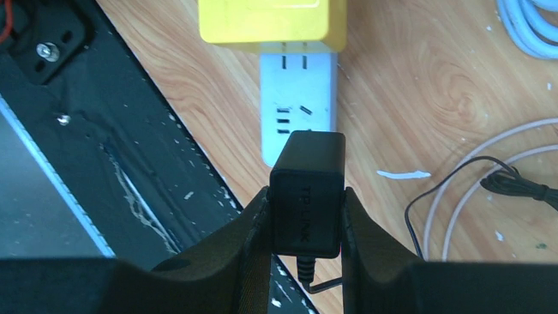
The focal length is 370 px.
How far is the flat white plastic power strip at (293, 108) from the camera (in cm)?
22.4
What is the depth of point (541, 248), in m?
0.23
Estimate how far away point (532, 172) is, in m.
0.22
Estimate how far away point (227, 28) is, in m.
0.16
